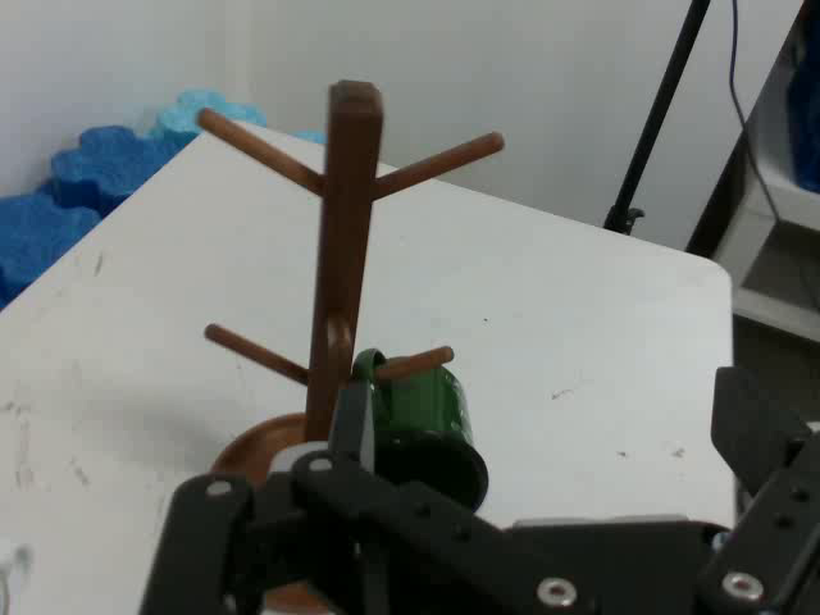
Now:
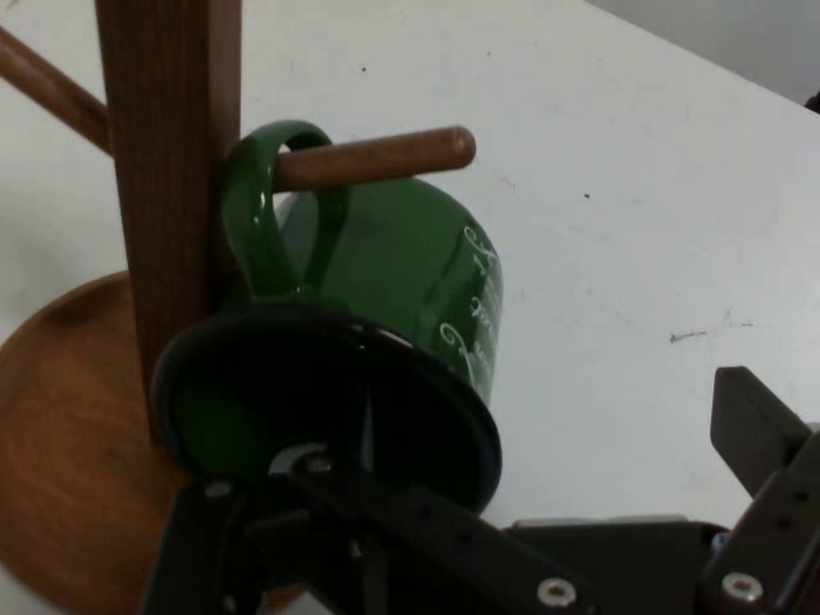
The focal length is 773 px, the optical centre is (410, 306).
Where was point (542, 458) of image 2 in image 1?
[498, 481]
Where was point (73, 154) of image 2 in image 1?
[181, 363]
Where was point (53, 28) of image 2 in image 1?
[132, 282]
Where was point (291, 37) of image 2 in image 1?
[278, 253]
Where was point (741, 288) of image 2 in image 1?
[585, 358]
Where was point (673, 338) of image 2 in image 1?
[553, 396]
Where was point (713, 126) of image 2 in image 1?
[549, 255]
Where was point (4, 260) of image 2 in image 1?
[170, 437]
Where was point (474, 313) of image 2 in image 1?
[460, 414]
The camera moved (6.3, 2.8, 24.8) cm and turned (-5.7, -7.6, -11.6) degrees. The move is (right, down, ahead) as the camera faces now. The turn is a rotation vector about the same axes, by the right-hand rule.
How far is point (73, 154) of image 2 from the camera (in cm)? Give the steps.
Match in image 1: (181, 363)
Lens distortion: small
Corrected for the turn = (181, 363) rotated by (5.7, 7.6, 11.6) degrees = (289, 250)
Disparity in x = 289 - 73 = 216 px
Pixels from centre = 289 - 410 = -121 px
Depth = (focal length * move right - pixels from centre * move ahead) / disparity = (773 * 6.3 - (-121) * 24.8) / 216 = (4869.9 - (-3000.8)) / 216 = 7870.7 / 216 = 36.4 cm
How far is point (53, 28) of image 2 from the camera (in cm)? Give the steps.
Match in image 1: (132, 282)
Lens distortion: small
Corrected for the turn = (132, 282) rotated by (5.7, 7.6, 11.6) degrees = (258, 163)
Disparity in x = 258 - 53 = 205 px
Pixels from centre = 258 - 410 = -152 px
Depth = (focal length * move right - pixels from centre * move ahead) / disparity = (773 * 6.3 - (-152) * 24.8) / 205 = (4869.9 - (-3769.6)) / 205 = 8639.5 / 205 = 42.1 cm
